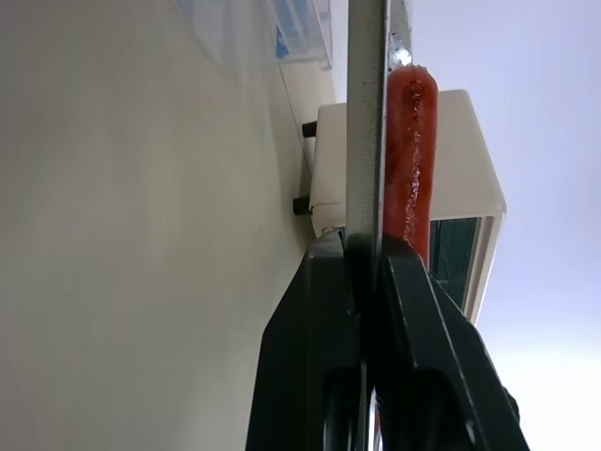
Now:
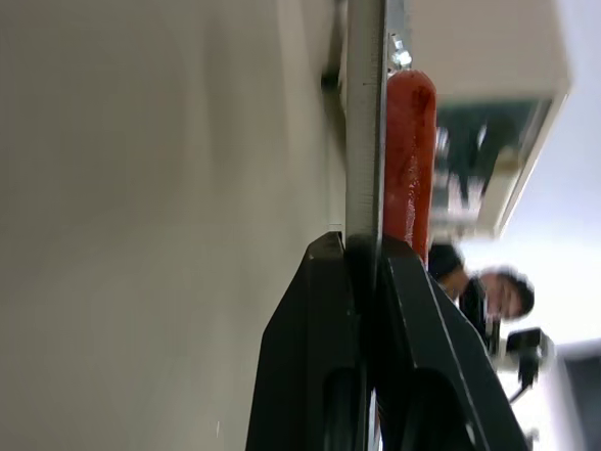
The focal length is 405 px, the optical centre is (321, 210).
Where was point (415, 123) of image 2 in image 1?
moved
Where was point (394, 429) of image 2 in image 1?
on the gripper
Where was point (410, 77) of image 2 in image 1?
on the gripper
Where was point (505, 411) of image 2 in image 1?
on the gripper
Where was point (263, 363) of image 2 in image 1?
on the gripper
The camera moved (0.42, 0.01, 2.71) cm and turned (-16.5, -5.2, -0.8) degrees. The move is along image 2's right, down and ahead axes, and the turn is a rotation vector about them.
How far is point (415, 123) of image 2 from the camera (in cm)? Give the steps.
In image 1: it moved, so can't triangulate
Depth by eye ≈ 11.5 cm
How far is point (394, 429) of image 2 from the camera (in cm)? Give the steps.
In image 1: it moves with the camera, so can't triangulate
Depth by eye ≈ 6.2 cm
